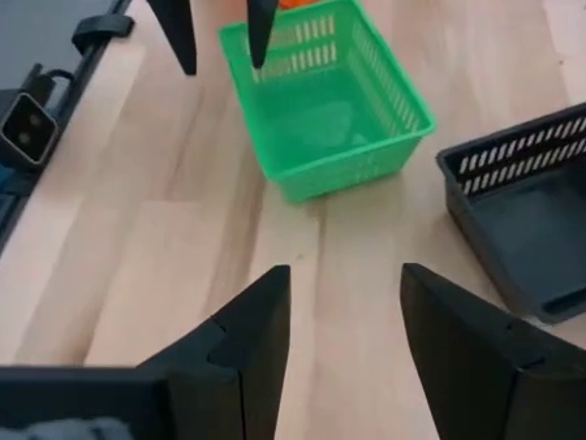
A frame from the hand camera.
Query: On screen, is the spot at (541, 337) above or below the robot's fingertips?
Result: Below
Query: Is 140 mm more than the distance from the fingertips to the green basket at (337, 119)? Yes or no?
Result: No
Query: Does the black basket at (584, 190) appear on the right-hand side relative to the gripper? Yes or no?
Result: Yes
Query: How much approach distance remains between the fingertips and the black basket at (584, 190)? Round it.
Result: Approximately 18 cm
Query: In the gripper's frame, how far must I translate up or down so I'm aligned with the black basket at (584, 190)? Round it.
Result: Down by 3 cm
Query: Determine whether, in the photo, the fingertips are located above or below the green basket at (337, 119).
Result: Below
